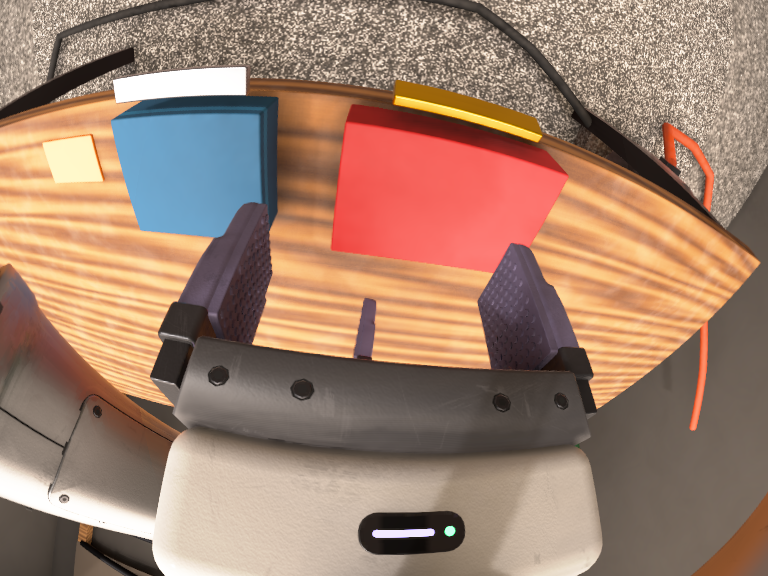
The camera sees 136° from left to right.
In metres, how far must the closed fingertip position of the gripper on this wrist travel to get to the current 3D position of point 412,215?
0.136

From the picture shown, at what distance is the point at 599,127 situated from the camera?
803 mm

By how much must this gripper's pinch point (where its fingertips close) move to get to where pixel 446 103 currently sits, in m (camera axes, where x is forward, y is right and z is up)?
(0.072, 0.044, 0.119)

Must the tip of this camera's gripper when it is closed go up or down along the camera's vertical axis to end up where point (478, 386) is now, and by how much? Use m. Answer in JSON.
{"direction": "down", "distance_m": 0.034}

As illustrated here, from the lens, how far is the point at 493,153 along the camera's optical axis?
214mm

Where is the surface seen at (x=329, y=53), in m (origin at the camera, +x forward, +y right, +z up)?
(0.832, -0.173, 0.744)

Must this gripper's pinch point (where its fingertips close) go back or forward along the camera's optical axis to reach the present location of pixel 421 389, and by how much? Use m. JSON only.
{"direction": "back", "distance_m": 0.065}

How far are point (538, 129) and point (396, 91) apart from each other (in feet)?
0.376

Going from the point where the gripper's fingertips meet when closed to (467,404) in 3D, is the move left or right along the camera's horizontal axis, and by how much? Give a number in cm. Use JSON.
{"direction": "right", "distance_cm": 1.7}

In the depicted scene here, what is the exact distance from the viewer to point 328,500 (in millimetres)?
47

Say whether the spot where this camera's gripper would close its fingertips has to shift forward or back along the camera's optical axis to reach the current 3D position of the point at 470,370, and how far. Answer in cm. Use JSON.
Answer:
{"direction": "back", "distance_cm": 6.0}

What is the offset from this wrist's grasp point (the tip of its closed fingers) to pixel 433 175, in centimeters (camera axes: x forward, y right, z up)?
(9.9, 3.6, 7.1)

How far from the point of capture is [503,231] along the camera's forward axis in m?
0.267

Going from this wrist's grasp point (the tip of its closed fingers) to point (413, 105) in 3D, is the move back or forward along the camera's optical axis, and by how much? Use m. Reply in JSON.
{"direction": "forward", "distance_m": 0.073}

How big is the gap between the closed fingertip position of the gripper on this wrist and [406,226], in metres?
0.141

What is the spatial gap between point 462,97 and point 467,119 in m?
0.020

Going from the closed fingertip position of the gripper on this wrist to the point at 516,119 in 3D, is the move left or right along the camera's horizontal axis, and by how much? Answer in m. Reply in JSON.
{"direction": "right", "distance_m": 0.102}

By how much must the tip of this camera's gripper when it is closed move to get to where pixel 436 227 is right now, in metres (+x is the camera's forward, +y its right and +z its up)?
(0.135, 0.043, 0.038)

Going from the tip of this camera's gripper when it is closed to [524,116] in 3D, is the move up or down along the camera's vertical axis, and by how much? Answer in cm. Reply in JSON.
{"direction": "up", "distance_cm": 12.5}

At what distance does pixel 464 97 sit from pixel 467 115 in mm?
19
